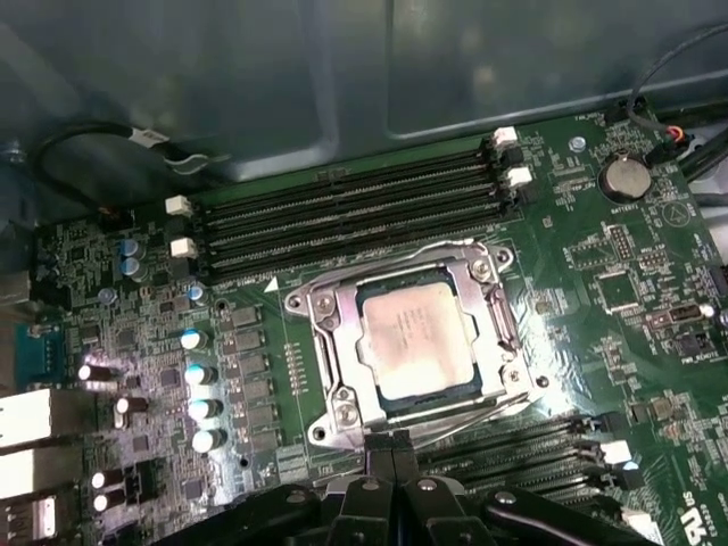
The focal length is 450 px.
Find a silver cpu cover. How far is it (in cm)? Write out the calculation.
Pixel: (403, 344)
Edge pixels: (319, 361), (514, 323)
Size in the image = √((514 - 319)² + (361 - 323)²) = 199 px
Real size ≈ 8.3 cm
Depth = focal length × real size / size in the image = 450 × 8.3 / 199 = 18.8 cm
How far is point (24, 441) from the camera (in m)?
0.16
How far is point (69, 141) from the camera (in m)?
0.16
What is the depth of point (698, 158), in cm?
22.2
